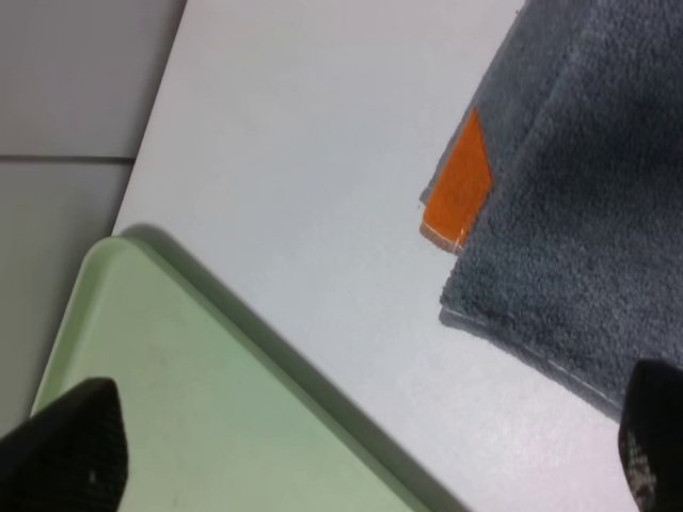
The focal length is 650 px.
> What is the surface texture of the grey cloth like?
It has a soft, fuzzy pile.
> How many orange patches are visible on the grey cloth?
Just one
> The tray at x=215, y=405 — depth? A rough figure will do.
Approximately 33cm
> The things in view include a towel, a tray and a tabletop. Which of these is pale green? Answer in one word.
Tray
